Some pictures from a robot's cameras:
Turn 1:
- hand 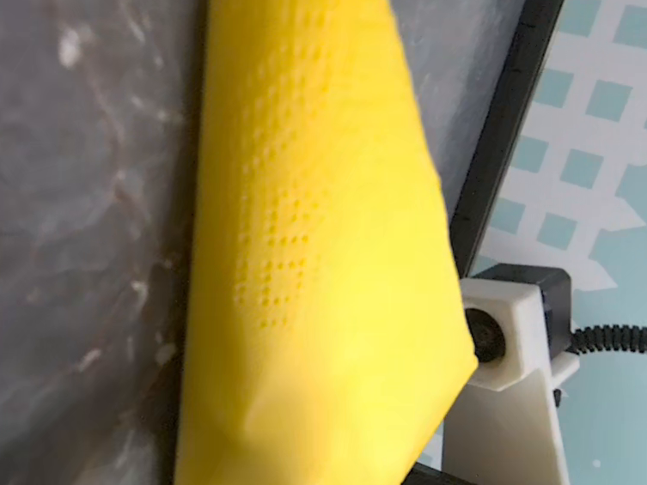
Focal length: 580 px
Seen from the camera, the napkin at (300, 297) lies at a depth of 8.5 cm.
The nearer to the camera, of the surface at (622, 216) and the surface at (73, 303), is the surface at (73, 303).
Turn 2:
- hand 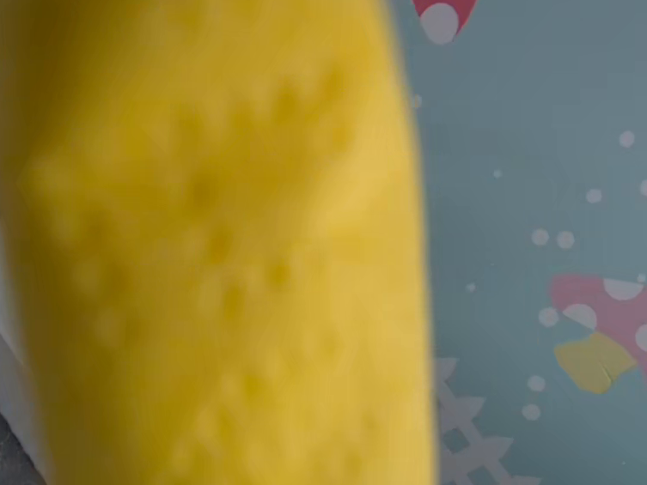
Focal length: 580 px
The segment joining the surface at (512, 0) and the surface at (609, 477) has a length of 55.3 cm.
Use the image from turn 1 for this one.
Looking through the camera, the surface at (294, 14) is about 7.0 cm away.
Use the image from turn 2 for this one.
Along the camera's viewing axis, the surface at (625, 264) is 70.8 cm out.
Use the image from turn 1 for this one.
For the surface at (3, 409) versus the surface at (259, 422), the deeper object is the surface at (259, 422).
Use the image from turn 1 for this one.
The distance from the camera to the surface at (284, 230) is 7.8 cm.
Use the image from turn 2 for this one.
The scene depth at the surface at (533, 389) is 75.9 cm.
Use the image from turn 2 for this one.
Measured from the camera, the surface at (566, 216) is 72.2 cm away.
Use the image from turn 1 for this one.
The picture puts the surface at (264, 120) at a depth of 7.3 cm.
